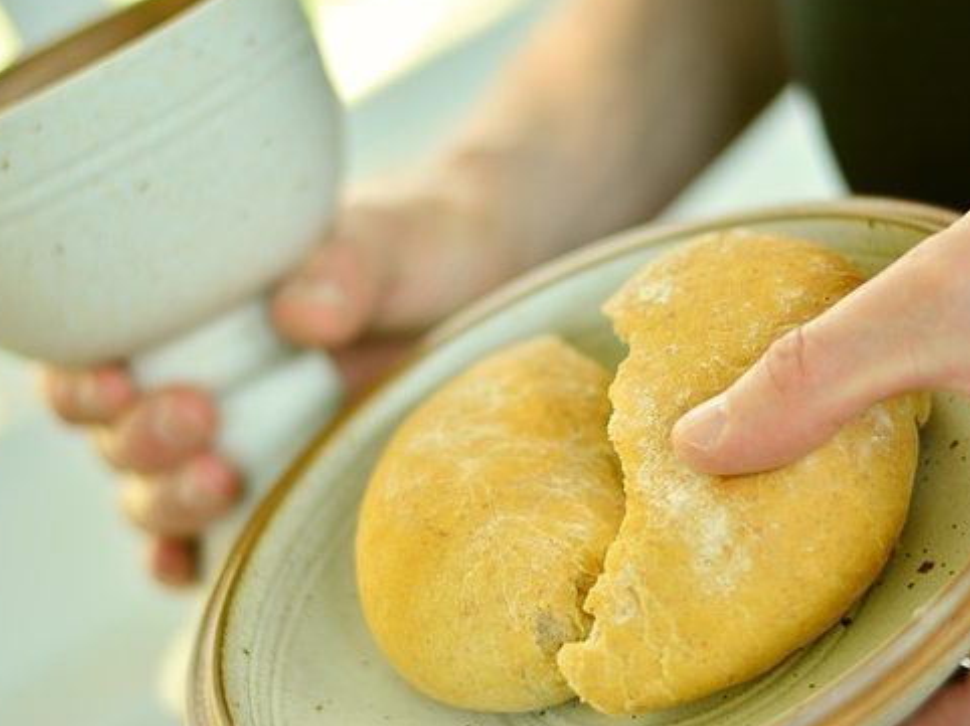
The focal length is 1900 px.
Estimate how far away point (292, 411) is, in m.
0.527
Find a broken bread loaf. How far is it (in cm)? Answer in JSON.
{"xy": [683, 541], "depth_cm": 38.2}
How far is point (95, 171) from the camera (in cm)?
44.1
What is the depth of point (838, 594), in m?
0.379
